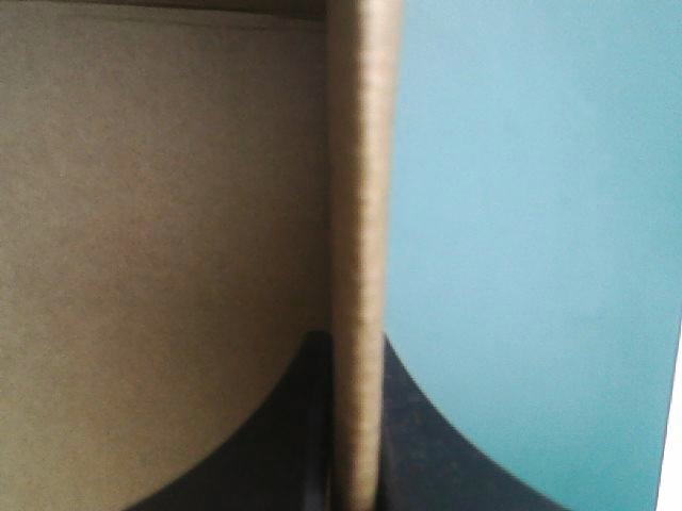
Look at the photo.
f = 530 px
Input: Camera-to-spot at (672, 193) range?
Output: About 25.8 centimeters.
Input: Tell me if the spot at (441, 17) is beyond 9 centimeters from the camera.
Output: Yes.
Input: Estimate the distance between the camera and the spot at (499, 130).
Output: About 24.2 centimeters.
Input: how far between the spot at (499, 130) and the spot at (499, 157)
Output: About 1.2 centimeters.
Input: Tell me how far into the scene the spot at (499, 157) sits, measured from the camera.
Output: About 24.7 centimeters.
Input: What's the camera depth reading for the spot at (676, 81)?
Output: About 24.0 centimeters.
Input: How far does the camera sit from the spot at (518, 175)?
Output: About 25.3 centimeters.
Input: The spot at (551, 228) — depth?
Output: About 26.4 centimeters.
